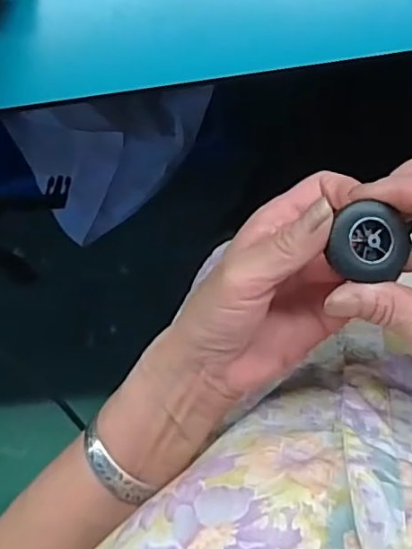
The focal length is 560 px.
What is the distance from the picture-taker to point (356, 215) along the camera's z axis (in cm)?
25.1

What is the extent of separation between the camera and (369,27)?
34.5 cm

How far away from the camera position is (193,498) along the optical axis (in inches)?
10.48

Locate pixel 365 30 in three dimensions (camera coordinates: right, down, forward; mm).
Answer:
(107, -163, 346)

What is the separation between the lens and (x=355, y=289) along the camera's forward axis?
0.250 m

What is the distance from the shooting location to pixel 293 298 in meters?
0.307

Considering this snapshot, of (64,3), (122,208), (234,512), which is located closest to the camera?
(234,512)

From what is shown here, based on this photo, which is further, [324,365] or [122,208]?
[122,208]

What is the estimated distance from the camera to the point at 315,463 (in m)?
0.275

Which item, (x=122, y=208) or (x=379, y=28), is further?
(x=122, y=208)

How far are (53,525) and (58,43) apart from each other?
0.312 m

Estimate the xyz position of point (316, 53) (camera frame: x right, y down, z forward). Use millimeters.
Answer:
(76, -151, 359)

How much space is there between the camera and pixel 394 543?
0.229 m

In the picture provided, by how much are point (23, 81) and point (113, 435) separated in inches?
10.21

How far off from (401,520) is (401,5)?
11.52 inches

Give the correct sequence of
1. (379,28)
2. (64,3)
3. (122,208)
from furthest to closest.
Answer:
(122,208) → (64,3) → (379,28)

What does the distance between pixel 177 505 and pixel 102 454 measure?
0.070m

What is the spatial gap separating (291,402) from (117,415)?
0.097 metres

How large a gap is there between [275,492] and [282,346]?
2.75 inches

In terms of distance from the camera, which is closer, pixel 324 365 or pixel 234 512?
pixel 234 512

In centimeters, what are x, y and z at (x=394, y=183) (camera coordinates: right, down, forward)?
(8.6, -4.2, 24.6)

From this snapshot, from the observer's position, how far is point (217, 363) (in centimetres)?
29.3

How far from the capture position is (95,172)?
2.736 feet
